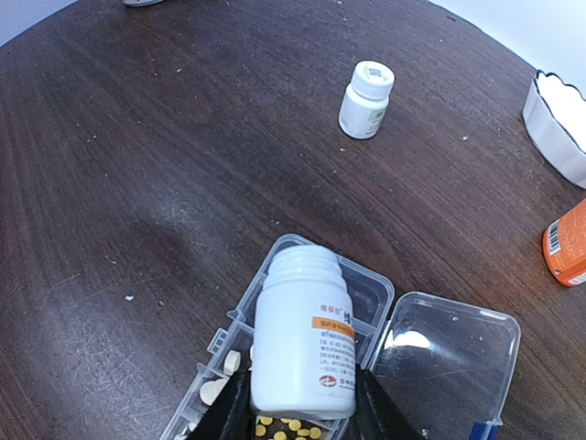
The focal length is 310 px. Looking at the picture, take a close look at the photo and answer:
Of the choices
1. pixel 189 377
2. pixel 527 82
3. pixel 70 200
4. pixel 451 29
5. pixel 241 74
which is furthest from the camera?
pixel 451 29

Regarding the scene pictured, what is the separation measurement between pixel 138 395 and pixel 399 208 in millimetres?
183

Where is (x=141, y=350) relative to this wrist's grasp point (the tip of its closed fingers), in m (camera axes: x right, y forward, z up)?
(-0.081, 0.043, -0.013)

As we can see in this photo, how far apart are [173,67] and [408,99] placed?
20.9cm

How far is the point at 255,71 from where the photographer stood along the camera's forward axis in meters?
0.242

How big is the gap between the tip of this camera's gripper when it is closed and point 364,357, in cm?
5.3

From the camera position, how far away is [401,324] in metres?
0.152

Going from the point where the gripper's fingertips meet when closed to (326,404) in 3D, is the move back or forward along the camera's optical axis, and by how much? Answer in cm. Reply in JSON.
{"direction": "back", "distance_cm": 2.4}

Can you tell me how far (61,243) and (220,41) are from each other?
22.8cm

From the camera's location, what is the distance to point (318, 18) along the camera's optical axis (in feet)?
0.991

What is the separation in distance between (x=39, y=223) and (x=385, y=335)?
0.224 m

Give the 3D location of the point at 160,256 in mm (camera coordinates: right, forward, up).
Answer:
(-76, 160, -21)

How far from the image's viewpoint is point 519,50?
13.90 inches

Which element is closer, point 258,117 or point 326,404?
point 326,404

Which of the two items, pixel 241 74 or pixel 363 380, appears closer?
pixel 363 380

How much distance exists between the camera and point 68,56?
0.252m

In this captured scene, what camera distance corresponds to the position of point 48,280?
14.4 cm

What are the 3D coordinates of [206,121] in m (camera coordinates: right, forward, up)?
(-0.066, 0.210, 0.069)

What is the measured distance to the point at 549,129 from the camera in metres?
0.209

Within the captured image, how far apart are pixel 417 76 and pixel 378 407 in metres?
0.286

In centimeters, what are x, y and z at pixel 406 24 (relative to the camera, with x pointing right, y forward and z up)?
(13.6, 32.3, 24.3)

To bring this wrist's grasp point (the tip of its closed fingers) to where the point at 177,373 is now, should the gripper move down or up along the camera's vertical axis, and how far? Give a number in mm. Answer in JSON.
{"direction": "down", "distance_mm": 22}

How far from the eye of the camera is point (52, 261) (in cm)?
15.0

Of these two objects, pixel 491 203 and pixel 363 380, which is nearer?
pixel 363 380

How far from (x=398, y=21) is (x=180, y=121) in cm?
30.1

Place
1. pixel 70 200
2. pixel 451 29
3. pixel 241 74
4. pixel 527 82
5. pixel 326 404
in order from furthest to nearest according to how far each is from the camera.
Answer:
1. pixel 451 29
2. pixel 527 82
3. pixel 241 74
4. pixel 70 200
5. pixel 326 404

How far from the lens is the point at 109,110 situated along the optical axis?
21.1cm
